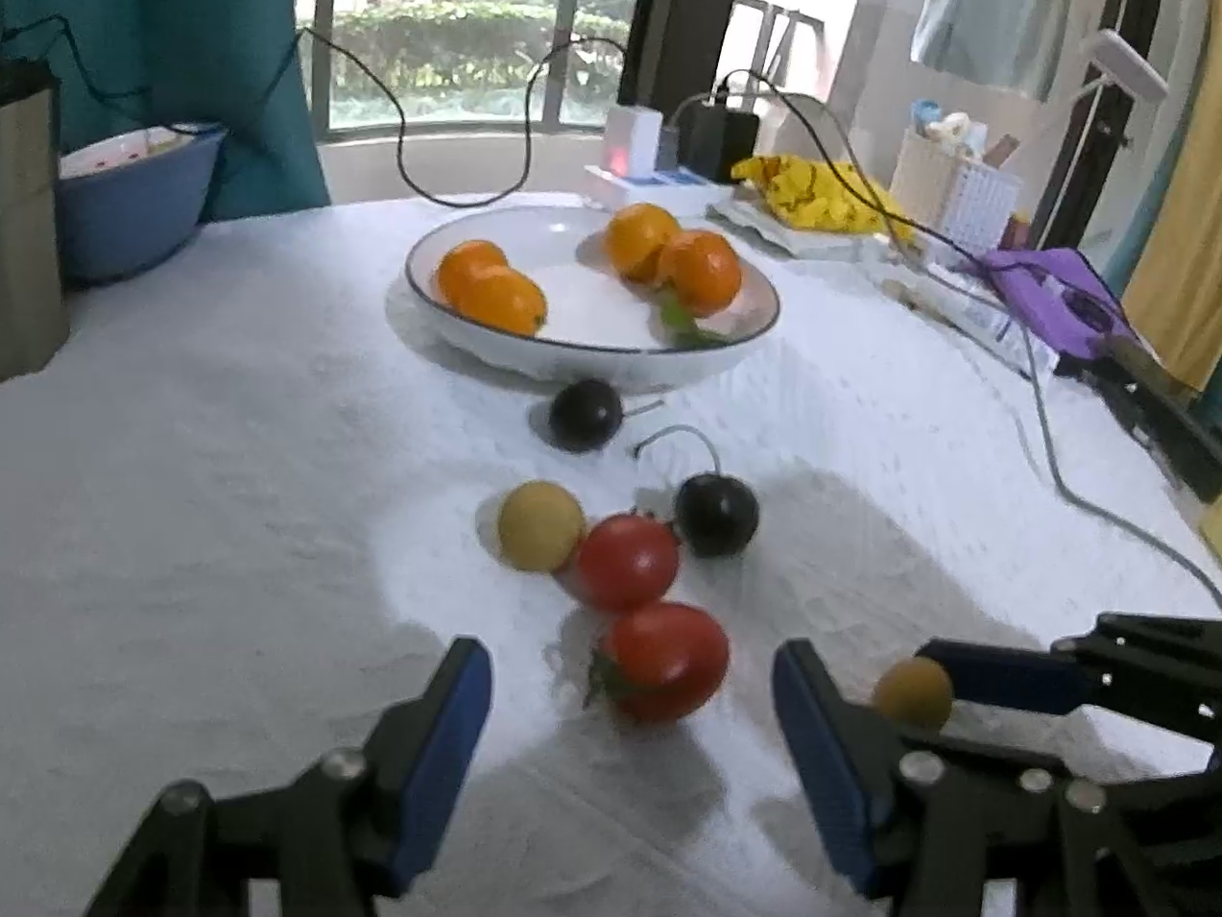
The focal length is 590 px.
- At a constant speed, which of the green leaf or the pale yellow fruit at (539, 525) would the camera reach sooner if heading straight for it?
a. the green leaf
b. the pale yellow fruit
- b
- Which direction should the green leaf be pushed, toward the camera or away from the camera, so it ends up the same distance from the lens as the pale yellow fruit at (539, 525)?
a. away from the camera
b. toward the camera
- b
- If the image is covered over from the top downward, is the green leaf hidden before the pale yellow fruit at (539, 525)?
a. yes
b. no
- a
